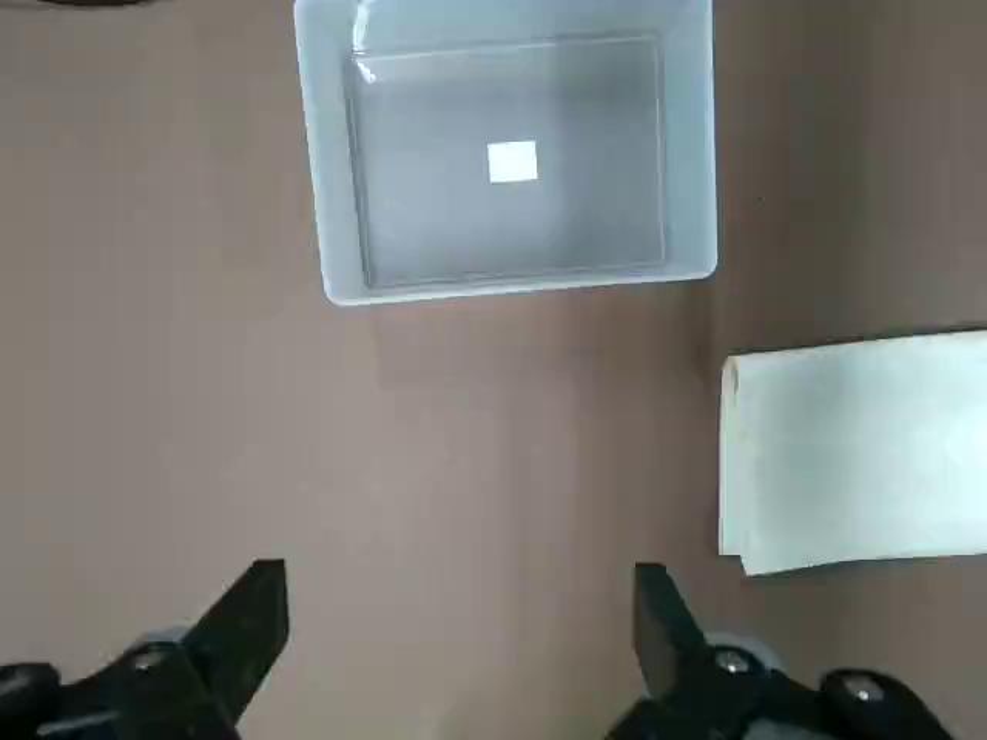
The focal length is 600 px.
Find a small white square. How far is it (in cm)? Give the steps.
Location: (512, 161)
Endpoints: (489, 163), (536, 160)
Size in the image = √((536 − 489)² + (163 − 160)²) = 47 px
True size ≈ 4.4 cm
Distance from the camera = focal length × true size / size in the image = 600 × 4.4 / 47 = 56.2 cm
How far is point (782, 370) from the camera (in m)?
0.59
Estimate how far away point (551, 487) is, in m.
0.62
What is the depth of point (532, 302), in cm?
59.0
